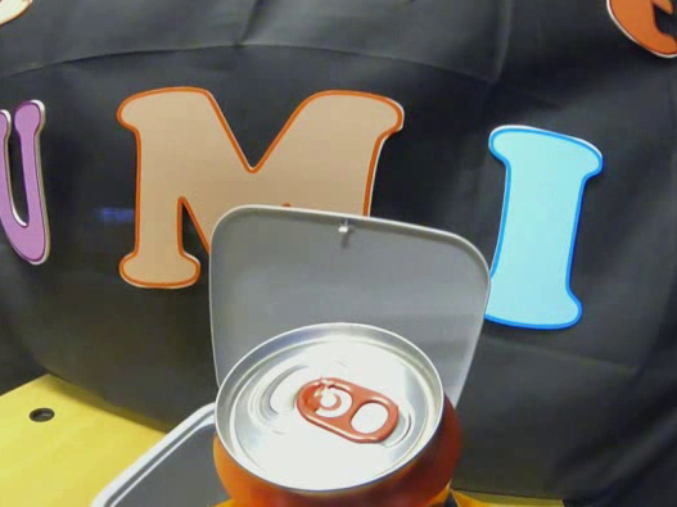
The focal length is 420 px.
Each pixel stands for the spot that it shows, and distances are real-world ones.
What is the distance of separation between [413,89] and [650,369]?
1.753ft

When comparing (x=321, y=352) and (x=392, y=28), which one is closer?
(x=321, y=352)

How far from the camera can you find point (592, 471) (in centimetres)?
45.4

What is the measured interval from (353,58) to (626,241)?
44.0 cm

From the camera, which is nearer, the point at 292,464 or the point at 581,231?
the point at 292,464

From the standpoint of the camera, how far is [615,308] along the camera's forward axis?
45.4 cm

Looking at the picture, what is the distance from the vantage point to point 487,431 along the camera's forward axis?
0.483 meters

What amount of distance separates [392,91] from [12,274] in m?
0.690

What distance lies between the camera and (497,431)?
48.1cm

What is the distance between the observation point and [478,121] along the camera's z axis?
478mm

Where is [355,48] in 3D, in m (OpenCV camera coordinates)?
(0.018, -0.302, 0.464)

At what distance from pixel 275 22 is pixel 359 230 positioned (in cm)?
41.2

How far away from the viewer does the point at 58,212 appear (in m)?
0.520

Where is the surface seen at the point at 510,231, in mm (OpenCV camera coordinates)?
(214, -38, 486)

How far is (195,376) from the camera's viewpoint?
0.569 meters

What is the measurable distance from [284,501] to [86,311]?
0.617m

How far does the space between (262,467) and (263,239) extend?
0.659 feet

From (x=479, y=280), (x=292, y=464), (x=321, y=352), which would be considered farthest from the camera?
(x=479, y=280)

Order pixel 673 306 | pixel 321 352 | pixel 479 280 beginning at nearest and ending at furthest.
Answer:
1. pixel 321 352
2. pixel 479 280
3. pixel 673 306

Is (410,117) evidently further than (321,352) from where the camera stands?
Yes

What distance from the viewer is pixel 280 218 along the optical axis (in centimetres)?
26.2

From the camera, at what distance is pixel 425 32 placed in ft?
1.501

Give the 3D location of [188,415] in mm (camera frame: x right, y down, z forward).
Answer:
(-250, 288, 590)
